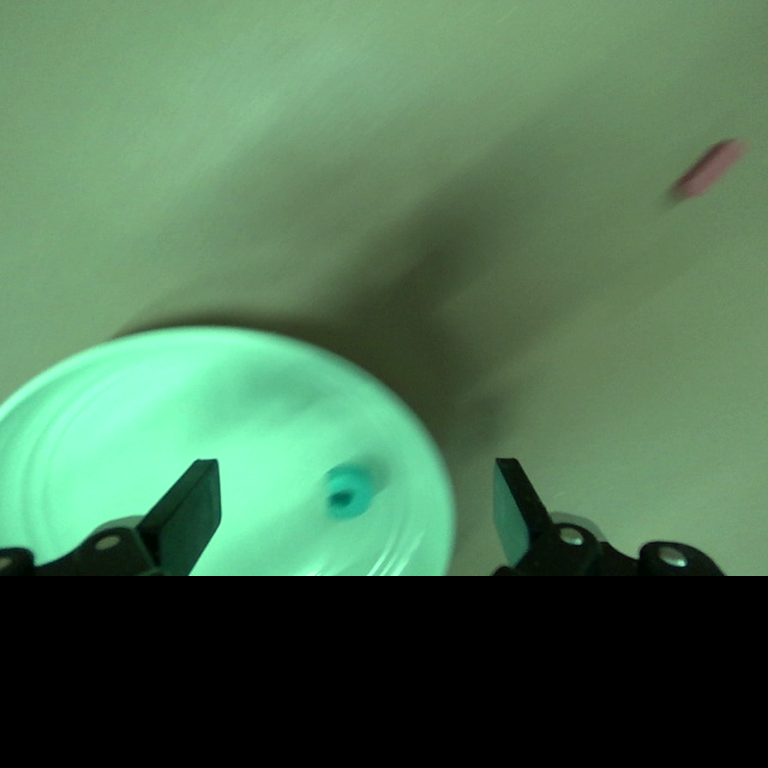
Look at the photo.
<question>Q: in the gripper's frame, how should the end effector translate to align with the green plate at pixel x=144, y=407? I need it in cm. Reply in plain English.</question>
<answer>The offset is 8.9 centimeters left and 1.4 centimeters up.</answer>
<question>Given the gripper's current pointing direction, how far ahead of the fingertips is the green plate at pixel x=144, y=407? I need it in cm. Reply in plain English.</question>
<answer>Approximately 2.5 centimeters.</answer>
